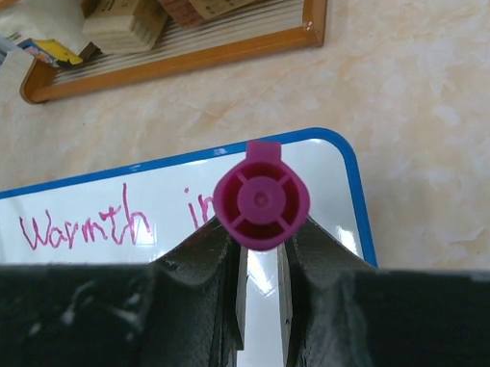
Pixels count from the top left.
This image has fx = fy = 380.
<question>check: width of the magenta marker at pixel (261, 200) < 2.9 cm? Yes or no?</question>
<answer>yes</answer>
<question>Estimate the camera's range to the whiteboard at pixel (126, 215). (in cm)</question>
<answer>about 24.6 cm</answer>
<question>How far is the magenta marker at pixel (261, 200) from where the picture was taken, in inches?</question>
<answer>about 2.7 in</answer>
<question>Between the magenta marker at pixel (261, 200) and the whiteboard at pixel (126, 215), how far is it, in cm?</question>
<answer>about 20.4 cm</answer>
